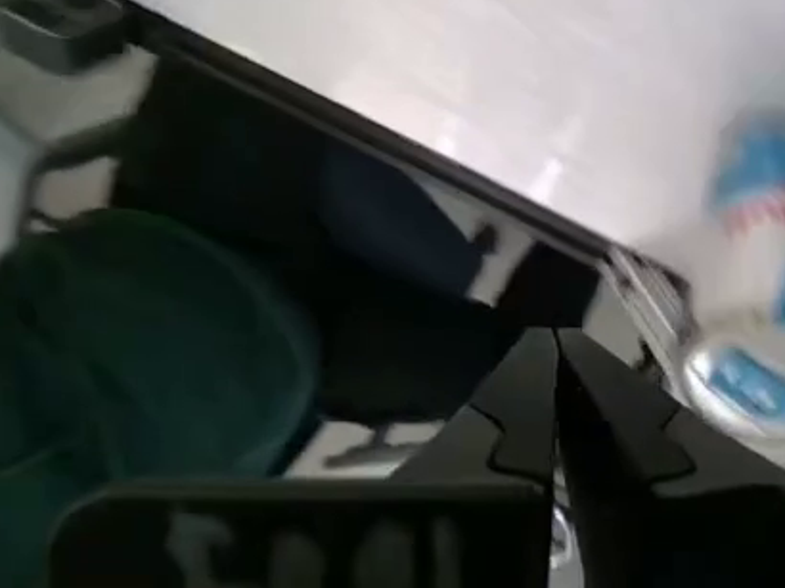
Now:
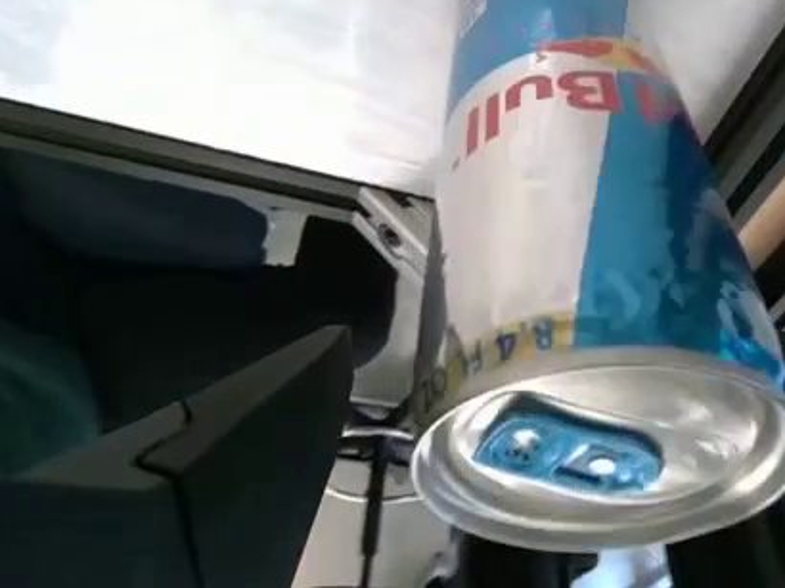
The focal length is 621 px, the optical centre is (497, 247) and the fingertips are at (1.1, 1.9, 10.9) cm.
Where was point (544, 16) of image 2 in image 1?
[775, 170]
